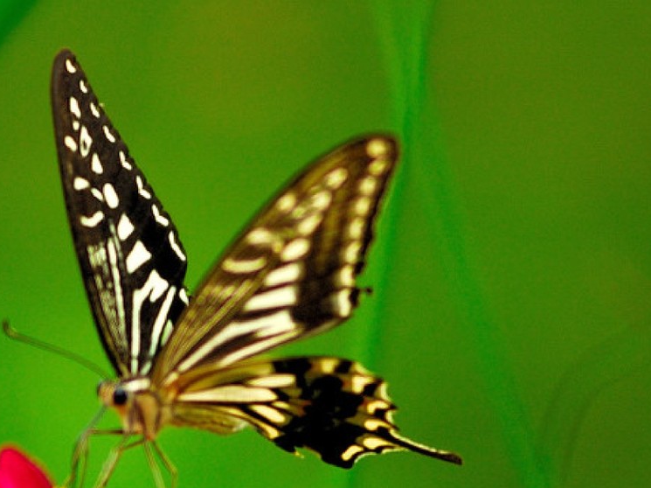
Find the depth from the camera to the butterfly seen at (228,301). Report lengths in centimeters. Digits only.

26.2

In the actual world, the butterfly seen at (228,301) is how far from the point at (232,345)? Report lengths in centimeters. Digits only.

0.8

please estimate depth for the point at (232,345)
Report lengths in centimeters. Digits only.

26.6

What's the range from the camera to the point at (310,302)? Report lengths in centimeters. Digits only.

25.7

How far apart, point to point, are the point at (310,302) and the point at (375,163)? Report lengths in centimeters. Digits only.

2.4

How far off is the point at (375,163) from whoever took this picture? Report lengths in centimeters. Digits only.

24.3

